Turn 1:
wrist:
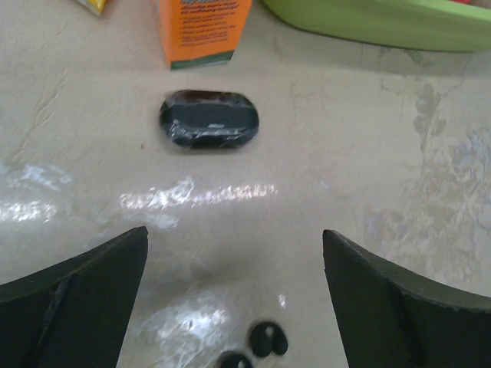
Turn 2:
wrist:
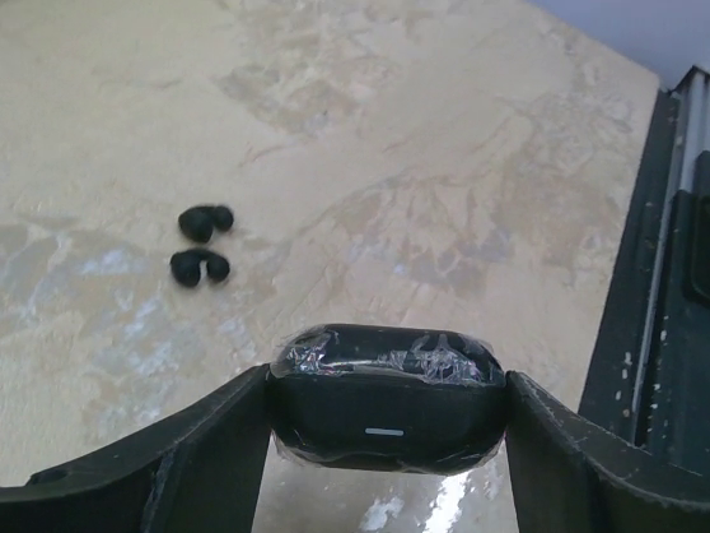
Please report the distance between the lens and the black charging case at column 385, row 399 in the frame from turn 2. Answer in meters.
0.127

